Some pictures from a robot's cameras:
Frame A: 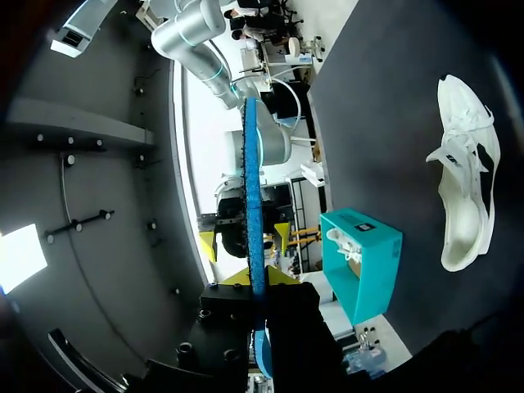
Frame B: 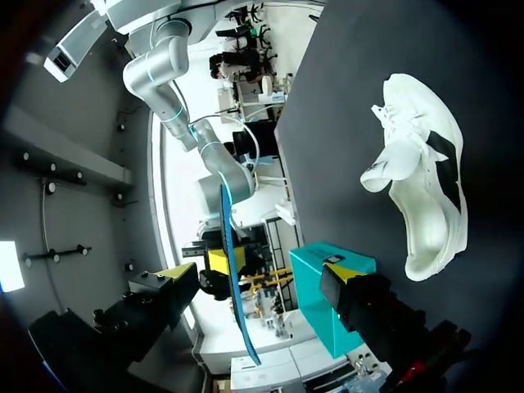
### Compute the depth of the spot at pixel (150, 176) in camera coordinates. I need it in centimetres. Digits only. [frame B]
269

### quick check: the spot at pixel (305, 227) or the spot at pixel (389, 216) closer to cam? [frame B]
spot at pixel (389, 216)

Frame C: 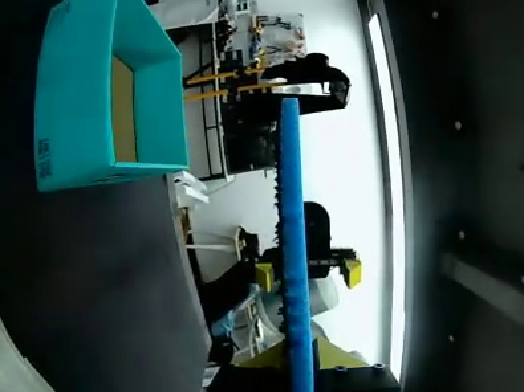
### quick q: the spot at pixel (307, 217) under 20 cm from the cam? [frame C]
no

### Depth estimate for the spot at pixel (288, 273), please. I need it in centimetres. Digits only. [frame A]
321

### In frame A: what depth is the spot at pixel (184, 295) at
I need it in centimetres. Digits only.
319

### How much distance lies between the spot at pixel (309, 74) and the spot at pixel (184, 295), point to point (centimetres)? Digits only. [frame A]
508

